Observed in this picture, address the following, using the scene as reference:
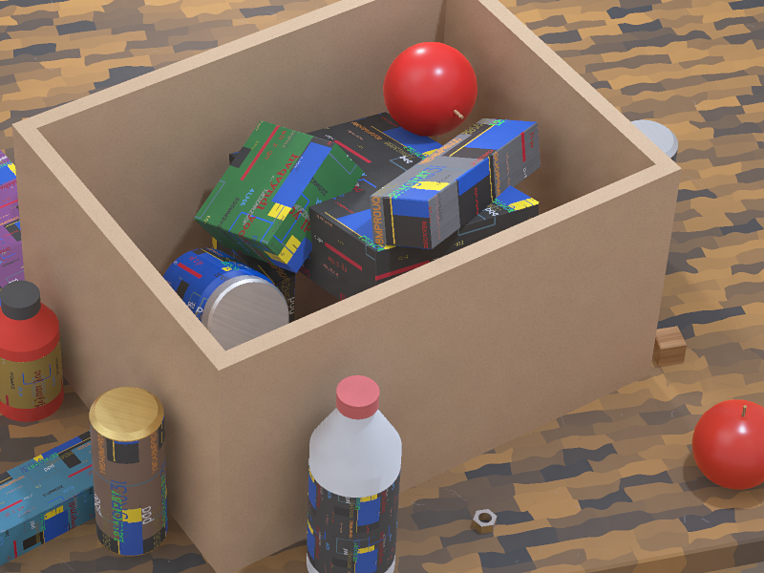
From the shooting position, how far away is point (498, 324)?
6.282 ft

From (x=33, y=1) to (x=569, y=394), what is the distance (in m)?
0.690

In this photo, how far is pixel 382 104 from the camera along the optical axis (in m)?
2.142

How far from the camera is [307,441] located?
1.868 meters

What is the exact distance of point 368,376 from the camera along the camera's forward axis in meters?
1.861

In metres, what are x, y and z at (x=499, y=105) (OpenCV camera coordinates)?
(0.095, -0.146, 2.096)

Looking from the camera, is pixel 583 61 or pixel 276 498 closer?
pixel 276 498

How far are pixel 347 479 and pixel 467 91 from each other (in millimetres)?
379

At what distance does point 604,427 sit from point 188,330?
405mm

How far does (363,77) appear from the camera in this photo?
210.8cm

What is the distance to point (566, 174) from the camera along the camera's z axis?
6.712ft

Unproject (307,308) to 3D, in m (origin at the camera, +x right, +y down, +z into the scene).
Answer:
(-0.060, 0.018, 2.114)

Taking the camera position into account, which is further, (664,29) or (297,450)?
(664,29)

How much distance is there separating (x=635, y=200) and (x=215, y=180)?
362mm

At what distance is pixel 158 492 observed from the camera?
1.886 meters

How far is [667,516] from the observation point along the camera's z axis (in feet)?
6.466

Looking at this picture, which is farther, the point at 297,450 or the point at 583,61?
the point at 583,61

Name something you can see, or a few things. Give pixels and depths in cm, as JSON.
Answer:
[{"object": "bottle", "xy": [29, 354], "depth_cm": 196.6}]
